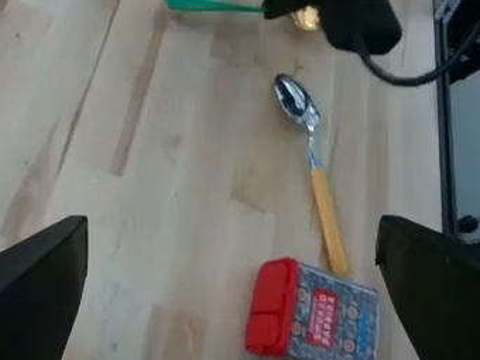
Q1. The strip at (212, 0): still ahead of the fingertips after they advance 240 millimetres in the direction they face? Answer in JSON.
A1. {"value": true}

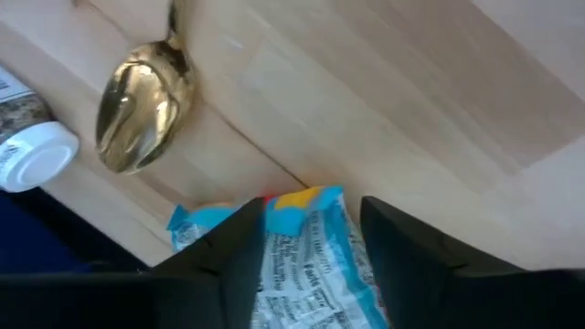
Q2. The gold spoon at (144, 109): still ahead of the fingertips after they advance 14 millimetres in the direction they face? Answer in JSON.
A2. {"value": true}

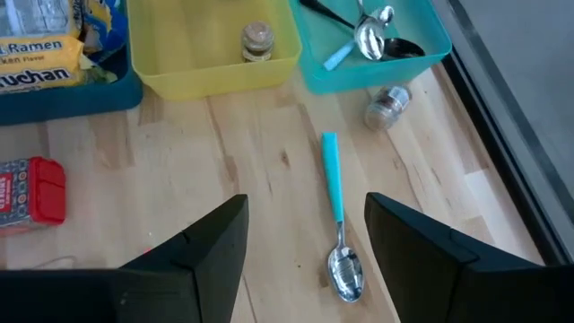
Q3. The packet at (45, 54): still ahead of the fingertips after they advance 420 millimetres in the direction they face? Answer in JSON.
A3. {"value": false}

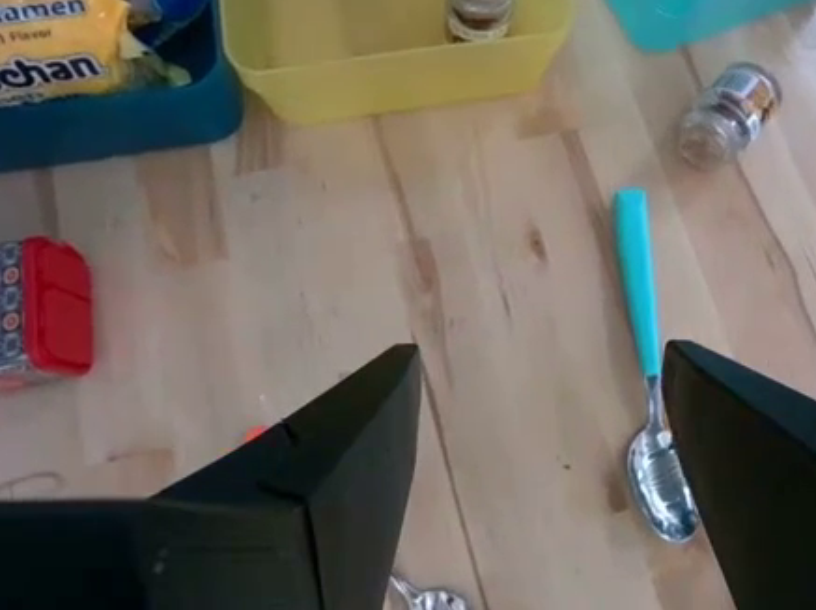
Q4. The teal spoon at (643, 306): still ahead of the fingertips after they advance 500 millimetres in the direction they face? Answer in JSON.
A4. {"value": false}

